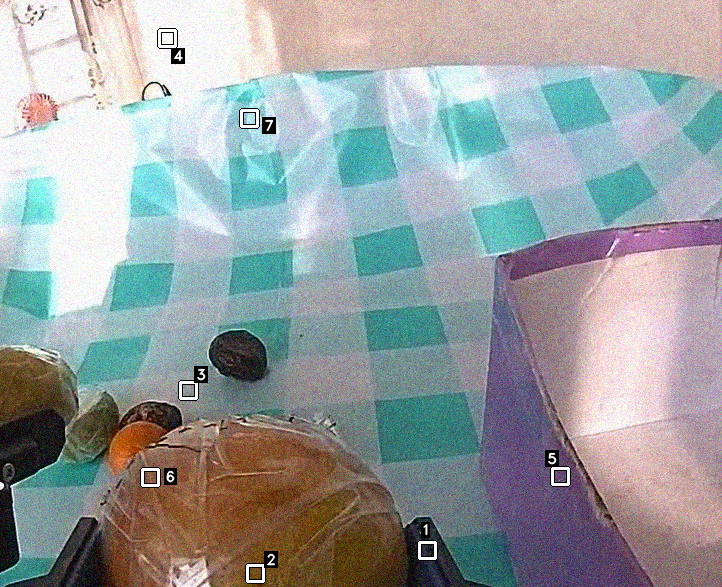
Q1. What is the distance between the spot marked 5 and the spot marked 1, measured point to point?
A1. ~7.8 cm

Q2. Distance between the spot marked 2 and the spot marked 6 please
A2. ~2.7 cm

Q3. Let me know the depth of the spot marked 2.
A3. ~8.4 cm

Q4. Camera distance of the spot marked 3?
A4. ~39.4 cm

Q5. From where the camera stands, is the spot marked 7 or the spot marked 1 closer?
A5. the spot marked 1

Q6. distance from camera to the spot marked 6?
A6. ~9.6 cm

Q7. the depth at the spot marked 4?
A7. ~108.8 cm

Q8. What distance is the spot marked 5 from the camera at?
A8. ~16.2 cm

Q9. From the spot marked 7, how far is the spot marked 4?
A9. ~66.9 cm

